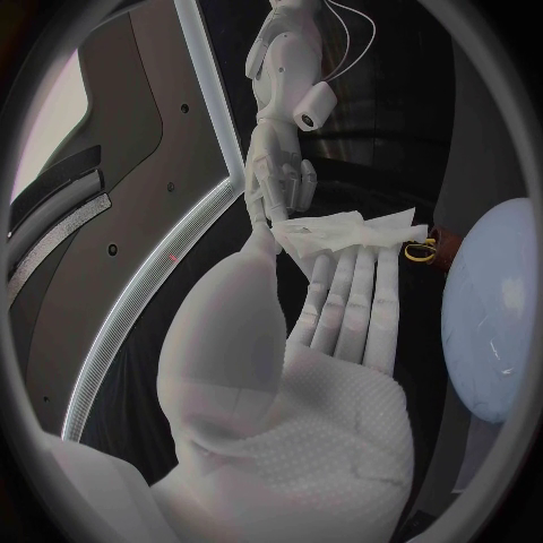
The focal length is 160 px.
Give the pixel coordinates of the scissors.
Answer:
(420,250)

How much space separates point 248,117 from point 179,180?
735mm

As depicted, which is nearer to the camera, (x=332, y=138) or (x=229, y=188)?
(x=332, y=138)

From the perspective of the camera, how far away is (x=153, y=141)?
0.754 m

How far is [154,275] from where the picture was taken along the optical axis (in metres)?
1.036

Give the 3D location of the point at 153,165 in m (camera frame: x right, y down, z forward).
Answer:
(-0.876, -0.624, 0.816)

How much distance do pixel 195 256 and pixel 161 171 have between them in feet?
2.002

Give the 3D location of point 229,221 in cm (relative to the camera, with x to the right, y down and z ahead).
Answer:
(-38.5, -35.7, 128.0)

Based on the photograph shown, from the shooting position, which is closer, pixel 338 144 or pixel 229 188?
pixel 338 144

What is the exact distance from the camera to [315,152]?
1089 millimetres

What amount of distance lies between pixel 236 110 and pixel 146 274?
1.384m

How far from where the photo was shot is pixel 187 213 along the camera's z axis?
1.140m

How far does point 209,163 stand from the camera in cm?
115.7

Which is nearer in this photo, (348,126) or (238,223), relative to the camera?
(348,126)

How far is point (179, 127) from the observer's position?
2.810 feet

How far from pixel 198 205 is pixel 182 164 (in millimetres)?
312

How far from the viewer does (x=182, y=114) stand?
2.738 feet

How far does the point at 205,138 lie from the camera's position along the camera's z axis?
3.441 feet
